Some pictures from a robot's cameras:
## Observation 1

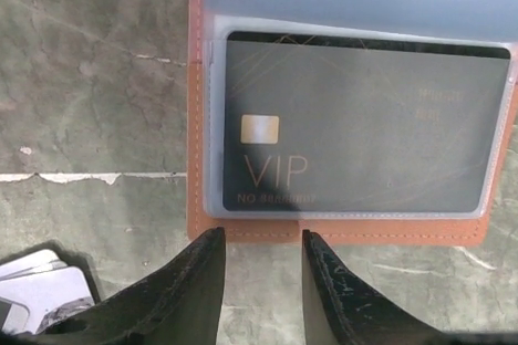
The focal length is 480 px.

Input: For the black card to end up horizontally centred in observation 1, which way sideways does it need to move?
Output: left
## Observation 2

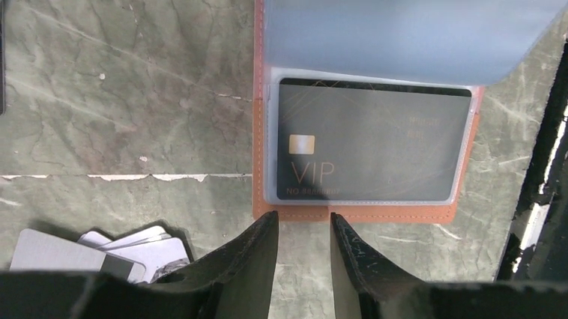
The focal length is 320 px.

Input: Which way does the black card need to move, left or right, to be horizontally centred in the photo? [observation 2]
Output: left
